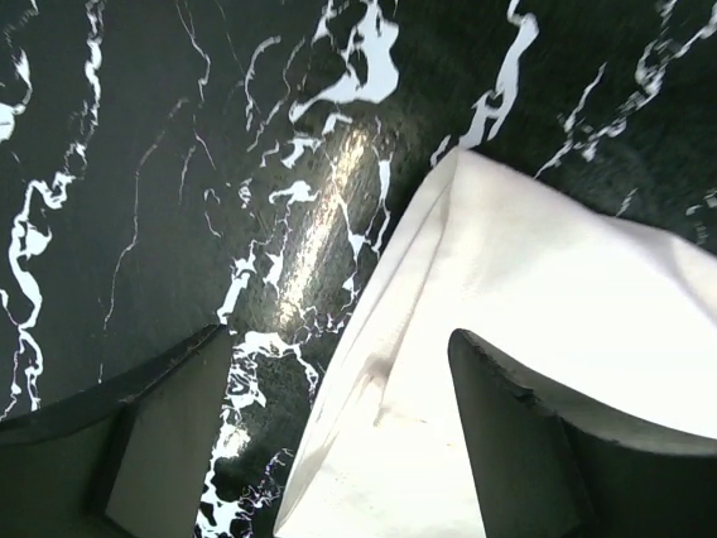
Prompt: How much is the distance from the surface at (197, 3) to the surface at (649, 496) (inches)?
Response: 9.1 inches

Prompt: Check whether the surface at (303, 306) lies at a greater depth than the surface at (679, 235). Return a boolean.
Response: True

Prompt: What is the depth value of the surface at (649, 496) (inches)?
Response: 2.2 inches

